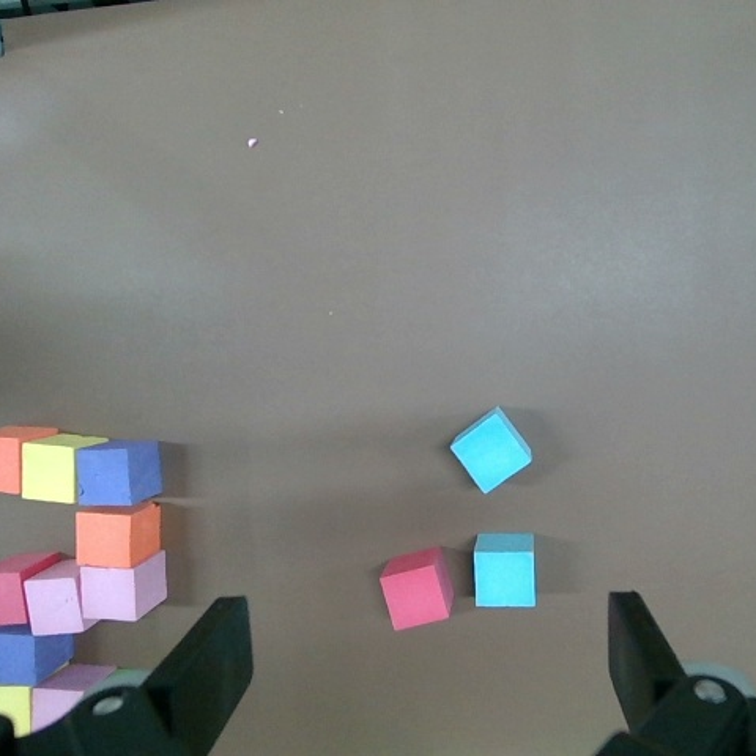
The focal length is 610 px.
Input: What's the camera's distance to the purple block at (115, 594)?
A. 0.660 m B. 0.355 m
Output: A
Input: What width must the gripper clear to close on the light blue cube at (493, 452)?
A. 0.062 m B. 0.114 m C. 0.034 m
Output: A
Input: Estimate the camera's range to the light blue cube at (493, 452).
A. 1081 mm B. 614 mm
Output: B
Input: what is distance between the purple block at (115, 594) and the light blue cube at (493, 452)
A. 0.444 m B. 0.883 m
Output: A
